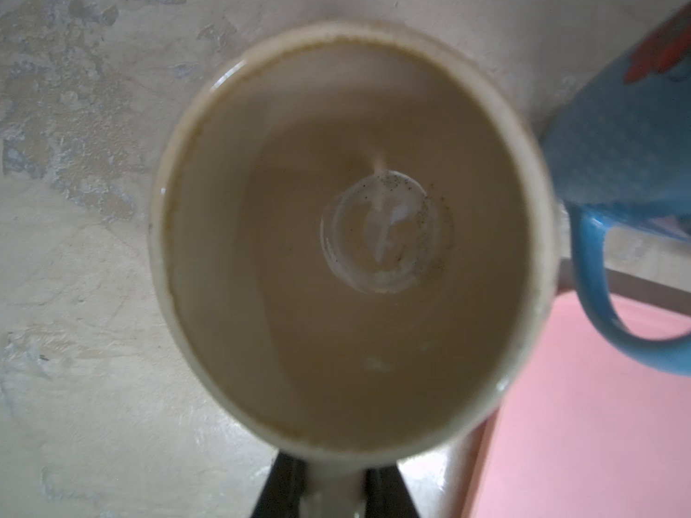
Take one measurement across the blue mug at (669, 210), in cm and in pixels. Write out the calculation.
Actual size ≈ 9.6 cm
Edges: (669, 18), (669, 372)
Size in pixels = 372 - 18 = 354 px
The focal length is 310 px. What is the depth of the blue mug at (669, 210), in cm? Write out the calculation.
Depth = focal length × actual size / size in pixels = 310 × 9.6 / 354 = 8.4 cm
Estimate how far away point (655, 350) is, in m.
0.09
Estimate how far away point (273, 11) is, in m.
0.16
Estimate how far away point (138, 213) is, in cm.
16.1
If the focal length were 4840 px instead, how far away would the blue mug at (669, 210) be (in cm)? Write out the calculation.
Depth = focal length × actual size / size in pixels = 4840 × 9.6 / 354 = 131.3 cm
